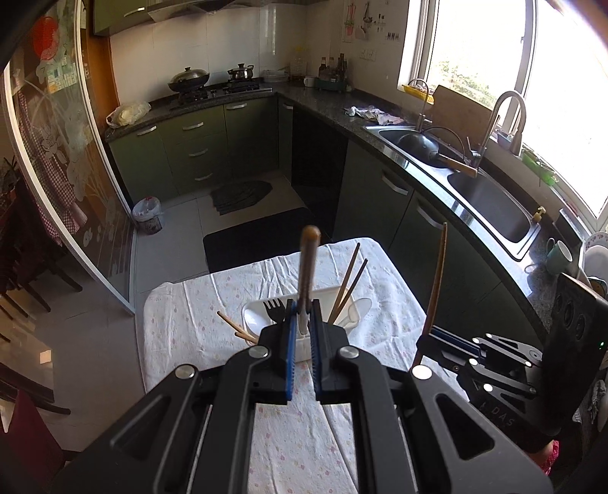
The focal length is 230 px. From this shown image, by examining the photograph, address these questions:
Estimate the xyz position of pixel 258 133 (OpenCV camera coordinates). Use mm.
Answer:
(-331, -894, 1628)

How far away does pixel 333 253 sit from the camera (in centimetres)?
55.6

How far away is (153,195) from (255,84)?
3.916 feet

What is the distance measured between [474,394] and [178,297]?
52.8cm

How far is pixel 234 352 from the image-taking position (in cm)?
39.3

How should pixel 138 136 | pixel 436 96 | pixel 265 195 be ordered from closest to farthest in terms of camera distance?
pixel 436 96, pixel 138 136, pixel 265 195

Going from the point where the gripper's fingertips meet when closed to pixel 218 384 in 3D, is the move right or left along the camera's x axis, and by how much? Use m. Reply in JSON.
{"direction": "left", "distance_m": 0.027}

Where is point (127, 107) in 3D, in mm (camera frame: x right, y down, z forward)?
(-1214, -992, 1051)

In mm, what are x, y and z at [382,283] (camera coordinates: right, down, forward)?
(180, 75, 502)

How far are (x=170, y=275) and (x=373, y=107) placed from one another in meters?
1.607

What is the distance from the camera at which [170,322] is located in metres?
0.420

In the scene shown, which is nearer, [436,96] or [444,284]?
[444,284]

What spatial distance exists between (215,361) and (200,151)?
159.5 cm

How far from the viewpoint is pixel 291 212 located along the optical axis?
1707mm

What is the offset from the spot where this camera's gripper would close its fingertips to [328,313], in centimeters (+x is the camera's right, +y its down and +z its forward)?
(3.6, 5.2, 17.9)

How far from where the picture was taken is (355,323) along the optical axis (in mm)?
280

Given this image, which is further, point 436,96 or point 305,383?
point 436,96

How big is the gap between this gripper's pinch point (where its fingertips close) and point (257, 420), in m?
0.323

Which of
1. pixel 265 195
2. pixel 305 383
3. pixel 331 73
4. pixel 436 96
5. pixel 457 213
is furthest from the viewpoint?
pixel 265 195

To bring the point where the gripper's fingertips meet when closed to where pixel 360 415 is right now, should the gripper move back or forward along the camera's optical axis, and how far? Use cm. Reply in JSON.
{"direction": "back", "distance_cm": 7.8}

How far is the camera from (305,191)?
1596 millimetres

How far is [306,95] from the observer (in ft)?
4.297

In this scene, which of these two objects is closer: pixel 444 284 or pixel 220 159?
pixel 444 284

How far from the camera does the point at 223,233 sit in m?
1.567

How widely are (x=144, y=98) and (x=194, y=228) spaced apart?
4.242ft

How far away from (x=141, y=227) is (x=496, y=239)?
2078mm

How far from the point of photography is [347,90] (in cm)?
146.1
